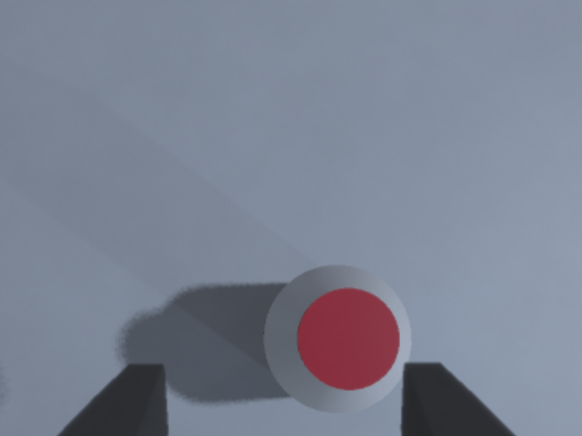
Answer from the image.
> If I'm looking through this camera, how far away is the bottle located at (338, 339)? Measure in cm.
23.6cm.
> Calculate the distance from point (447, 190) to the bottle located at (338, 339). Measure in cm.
15.9cm.
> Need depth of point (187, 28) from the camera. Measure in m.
0.384m.
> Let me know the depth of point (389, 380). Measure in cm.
26.6cm.
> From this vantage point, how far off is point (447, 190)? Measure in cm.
37.6cm.
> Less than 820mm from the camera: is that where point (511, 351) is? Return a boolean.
True
